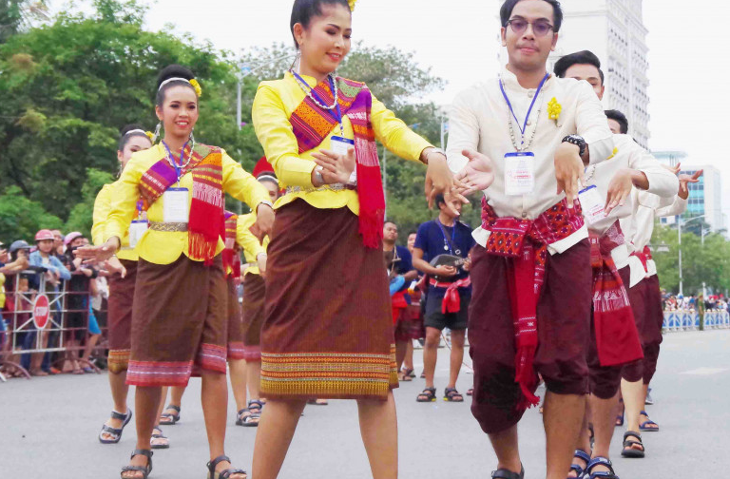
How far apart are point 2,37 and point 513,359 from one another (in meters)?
37.7

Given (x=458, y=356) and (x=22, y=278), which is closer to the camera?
(x=458, y=356)

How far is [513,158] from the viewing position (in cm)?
535

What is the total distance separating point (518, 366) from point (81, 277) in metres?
14.4

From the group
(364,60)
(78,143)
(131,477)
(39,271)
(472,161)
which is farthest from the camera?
(364,60)

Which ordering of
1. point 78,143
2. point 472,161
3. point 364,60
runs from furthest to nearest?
point 364,60
point 78,143
point 472,161

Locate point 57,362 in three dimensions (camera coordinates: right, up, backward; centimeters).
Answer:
(-432, -173, -1904)

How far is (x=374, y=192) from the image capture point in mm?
5412

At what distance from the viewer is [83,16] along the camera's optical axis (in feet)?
140

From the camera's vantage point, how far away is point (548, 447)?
5.75 m

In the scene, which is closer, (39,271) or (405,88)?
(39,271)

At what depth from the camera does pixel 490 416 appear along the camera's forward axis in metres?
5.83

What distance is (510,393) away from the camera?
19.1 ft

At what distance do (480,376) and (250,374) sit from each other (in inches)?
243

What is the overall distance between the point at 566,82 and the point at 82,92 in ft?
119

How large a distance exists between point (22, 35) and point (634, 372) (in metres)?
35.6

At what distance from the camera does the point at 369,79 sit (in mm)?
59641

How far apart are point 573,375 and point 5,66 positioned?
36.9 m

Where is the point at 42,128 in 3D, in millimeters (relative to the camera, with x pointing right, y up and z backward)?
(-8940, 3068, -37404)

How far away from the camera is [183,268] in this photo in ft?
24.3

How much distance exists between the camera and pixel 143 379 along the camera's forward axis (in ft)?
24.0

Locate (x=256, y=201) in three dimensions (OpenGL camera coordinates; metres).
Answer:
(-0.51, 0.18, -6.37)

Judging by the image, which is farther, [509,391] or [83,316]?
[83,316]
